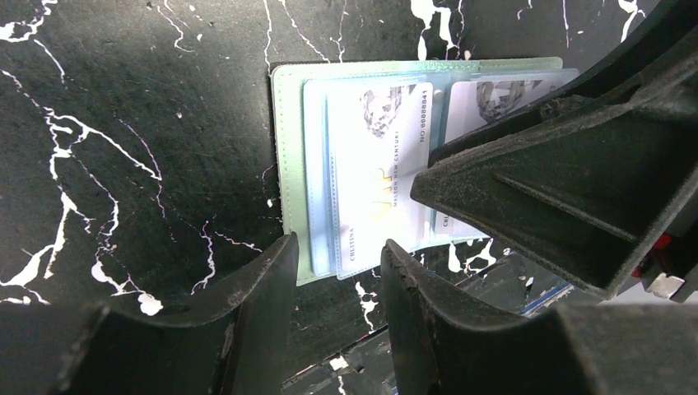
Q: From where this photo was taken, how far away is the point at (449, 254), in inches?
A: 8.9in
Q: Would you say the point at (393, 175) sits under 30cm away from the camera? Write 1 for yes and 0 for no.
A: 1
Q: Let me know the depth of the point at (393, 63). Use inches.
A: 6.3in
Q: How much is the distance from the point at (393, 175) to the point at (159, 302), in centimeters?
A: 12.4cm
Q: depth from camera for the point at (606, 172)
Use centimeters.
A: 11.7cm
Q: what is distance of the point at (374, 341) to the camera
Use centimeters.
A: 23.4cm
